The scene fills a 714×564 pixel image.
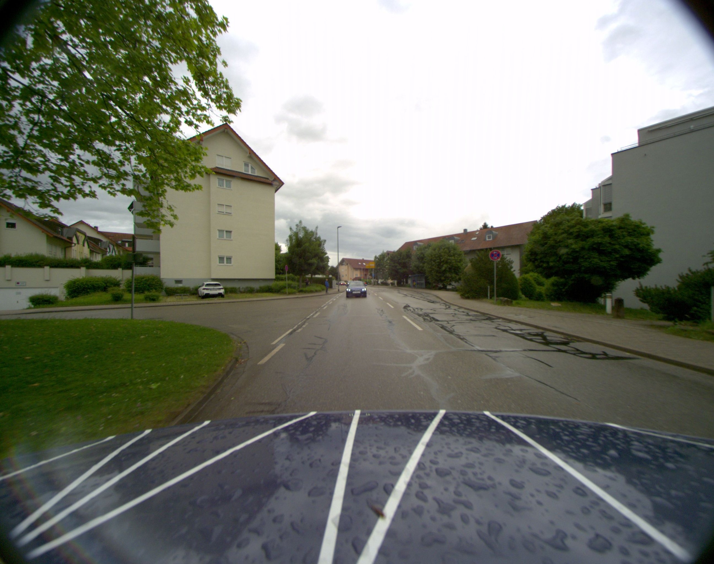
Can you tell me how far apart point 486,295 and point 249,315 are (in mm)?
15937

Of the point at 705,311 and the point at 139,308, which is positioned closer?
the point at 705,311

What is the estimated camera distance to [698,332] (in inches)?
230

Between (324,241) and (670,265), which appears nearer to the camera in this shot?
(670,265)

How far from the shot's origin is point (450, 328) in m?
8.27

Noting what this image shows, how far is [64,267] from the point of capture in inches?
965

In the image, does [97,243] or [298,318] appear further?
[97,243]

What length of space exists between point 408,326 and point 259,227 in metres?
25.9

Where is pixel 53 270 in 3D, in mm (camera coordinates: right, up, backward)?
(-28829, 1351, -23694)

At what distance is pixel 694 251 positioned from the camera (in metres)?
16.1

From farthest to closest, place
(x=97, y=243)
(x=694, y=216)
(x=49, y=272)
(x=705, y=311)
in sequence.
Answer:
1. (x=97, y=243)
2. (x=49, y=272)
3. (x=694, y=216)
4. (x=705, y=311)

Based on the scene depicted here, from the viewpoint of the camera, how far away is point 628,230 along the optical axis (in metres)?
11.6

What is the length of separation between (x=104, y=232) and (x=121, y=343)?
96.6m

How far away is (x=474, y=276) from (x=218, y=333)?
1696 cm

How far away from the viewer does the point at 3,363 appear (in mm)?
3872

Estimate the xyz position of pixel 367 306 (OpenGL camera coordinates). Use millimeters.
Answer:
(539, -1247, -14082)

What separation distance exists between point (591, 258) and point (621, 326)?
581 centimetres

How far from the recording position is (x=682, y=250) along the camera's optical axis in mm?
16408

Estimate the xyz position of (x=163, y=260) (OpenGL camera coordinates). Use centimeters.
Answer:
(-1913, 237, -2462)

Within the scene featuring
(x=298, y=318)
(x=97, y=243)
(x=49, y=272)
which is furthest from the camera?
(x=97, y=243)

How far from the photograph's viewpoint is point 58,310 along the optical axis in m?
15.1

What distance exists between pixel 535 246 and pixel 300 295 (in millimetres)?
19831

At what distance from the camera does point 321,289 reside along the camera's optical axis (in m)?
32.2
